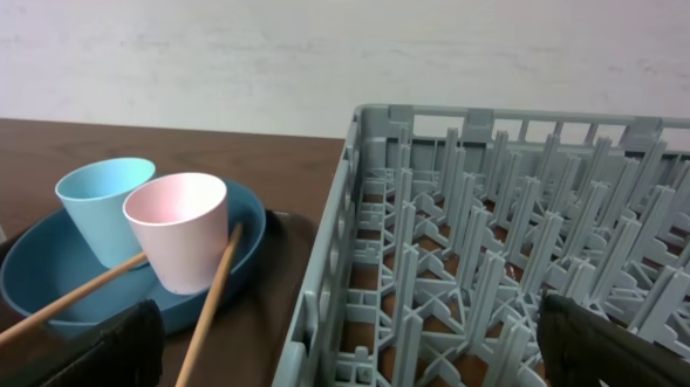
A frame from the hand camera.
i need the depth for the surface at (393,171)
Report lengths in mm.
484mm
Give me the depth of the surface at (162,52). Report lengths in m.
0.594m
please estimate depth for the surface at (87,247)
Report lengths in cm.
35.1cm
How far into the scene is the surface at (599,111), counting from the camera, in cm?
55.5cm
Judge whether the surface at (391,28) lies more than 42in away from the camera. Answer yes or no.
no
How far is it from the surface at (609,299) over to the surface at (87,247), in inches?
18.1in
